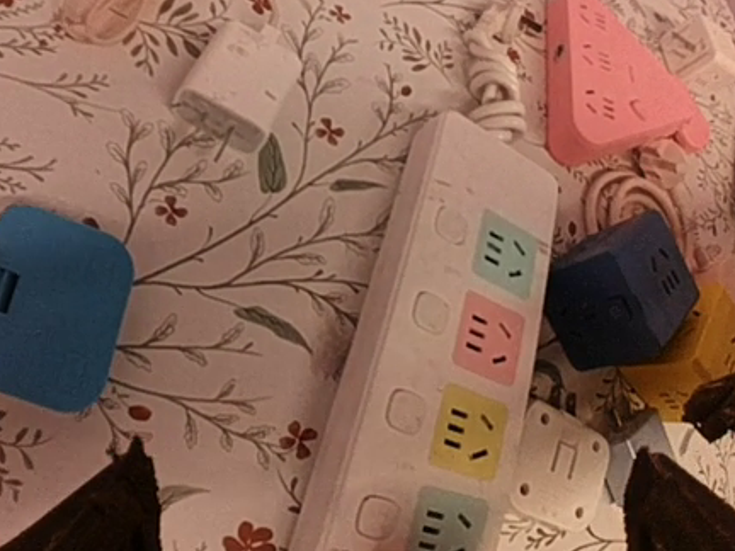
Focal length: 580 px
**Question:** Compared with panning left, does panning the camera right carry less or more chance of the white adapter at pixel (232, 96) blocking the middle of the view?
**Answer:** less

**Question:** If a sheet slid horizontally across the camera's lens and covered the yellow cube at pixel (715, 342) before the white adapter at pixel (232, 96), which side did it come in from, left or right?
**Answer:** right

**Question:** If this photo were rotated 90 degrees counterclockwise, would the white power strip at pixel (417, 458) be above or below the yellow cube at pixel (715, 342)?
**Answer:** below

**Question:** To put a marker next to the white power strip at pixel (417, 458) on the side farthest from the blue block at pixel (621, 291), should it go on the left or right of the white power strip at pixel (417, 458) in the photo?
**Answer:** left

